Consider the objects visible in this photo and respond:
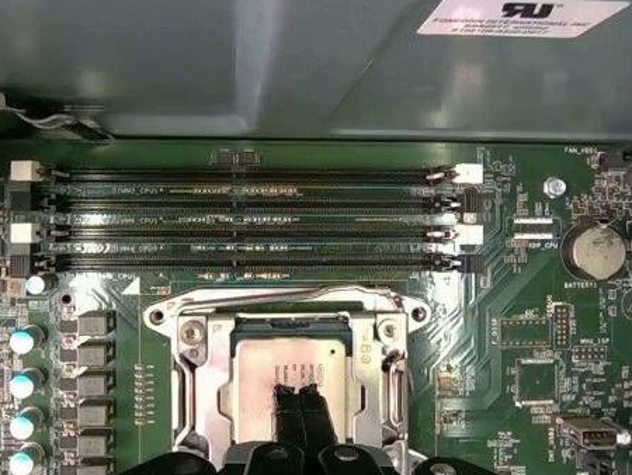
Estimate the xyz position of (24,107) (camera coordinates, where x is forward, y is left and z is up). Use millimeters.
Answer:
(162, 89, 40)

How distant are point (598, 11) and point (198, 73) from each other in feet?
0.283

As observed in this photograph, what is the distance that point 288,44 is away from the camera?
4.26 inches

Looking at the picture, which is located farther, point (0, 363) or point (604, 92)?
point (0, 363)

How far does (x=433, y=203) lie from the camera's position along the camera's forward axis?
20.6cm

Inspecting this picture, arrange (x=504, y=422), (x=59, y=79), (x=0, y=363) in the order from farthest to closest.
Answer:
(x=504, y=422) > (x=0, y=363) > (x=59, y=79)

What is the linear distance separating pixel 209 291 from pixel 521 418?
0.414ft

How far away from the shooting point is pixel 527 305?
216 millimetres

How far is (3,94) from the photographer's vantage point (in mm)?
151

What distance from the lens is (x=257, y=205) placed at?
0.656 feet

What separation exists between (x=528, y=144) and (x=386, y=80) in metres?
0.103

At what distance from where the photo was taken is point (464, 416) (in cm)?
21.3

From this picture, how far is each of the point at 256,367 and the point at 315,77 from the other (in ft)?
0.350

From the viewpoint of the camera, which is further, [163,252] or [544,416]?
[544,416]

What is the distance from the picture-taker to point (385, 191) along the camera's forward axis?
20.6 centimetres

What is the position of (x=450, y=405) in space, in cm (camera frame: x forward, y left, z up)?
(21.2, -5.0, -6.2)

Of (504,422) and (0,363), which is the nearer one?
(0,363)

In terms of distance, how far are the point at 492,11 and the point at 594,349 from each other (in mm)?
168

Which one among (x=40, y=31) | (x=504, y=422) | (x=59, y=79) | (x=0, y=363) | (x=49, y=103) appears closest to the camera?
(x=40, y=31)

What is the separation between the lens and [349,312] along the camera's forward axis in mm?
200

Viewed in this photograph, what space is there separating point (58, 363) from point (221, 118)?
10.4 centimetres

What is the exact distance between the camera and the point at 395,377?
0.666 ft

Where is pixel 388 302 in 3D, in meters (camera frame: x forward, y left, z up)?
(0.206, -0.026, -0.024)
